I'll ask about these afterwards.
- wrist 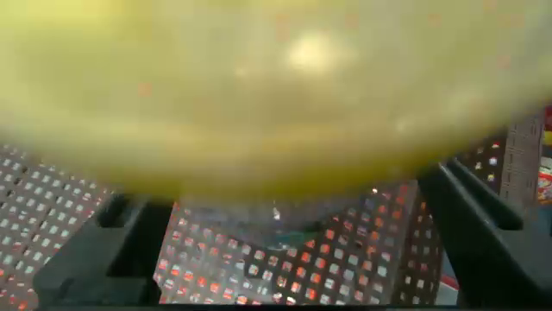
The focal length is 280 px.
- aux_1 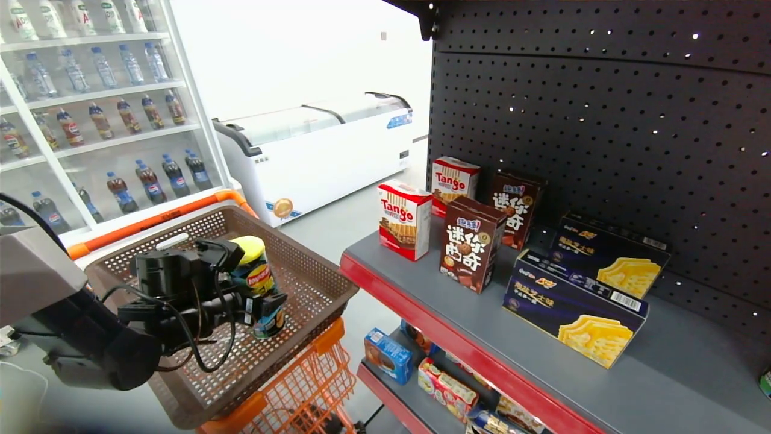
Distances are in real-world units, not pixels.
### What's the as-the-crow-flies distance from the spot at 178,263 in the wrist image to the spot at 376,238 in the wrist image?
~141 millimetres

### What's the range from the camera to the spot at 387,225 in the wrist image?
~193 millimetres

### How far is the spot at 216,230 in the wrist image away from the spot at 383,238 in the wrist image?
~118 millimetres

